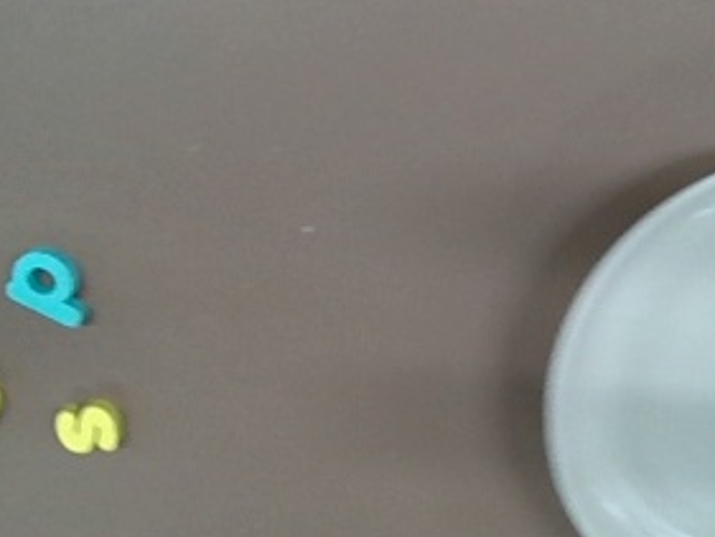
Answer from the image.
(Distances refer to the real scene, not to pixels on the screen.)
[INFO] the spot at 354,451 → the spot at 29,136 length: 7.1 inches
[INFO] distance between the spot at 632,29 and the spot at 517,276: 4.0 inches
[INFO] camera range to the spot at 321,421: 16.1 inches
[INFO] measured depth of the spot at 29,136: 15.2 inches
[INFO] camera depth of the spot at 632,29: 13.8 inches
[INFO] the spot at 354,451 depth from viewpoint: 16.2 inches
